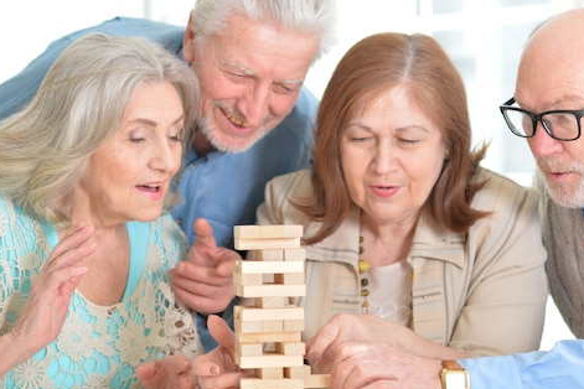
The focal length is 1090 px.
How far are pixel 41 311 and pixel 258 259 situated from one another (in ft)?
1.64

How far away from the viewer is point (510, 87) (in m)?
5.95

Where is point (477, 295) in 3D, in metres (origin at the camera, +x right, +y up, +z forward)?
(0.47, -0.26, 2.76)

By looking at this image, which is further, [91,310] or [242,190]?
[242,190]

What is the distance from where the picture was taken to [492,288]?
275 centimetres

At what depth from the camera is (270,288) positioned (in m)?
2.15

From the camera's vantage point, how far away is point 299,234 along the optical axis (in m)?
2.16

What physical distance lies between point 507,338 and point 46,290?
112 cm

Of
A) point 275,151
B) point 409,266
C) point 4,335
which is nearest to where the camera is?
point 4,335

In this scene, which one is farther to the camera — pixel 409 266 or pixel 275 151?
pixel 275 151

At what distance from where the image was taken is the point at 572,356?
7.31 feet

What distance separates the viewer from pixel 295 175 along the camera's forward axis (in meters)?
3.10

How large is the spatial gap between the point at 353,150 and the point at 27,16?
14.7ft

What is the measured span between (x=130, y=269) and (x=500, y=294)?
931 millimetres

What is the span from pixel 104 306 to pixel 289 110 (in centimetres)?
86

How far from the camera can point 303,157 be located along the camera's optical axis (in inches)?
136

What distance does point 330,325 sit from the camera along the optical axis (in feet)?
7.62

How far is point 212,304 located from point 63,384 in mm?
432

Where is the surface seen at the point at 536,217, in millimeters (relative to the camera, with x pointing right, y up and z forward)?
(646, -61, 2882)

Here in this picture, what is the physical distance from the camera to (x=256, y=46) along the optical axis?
9.72 feet

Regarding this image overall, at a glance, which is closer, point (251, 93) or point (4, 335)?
point (4, 335)

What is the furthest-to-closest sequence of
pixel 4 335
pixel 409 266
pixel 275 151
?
pixel 275 151, pixel 409 266, pixel 4 335

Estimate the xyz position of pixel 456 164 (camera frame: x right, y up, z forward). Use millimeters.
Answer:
(433, 80, 2866)
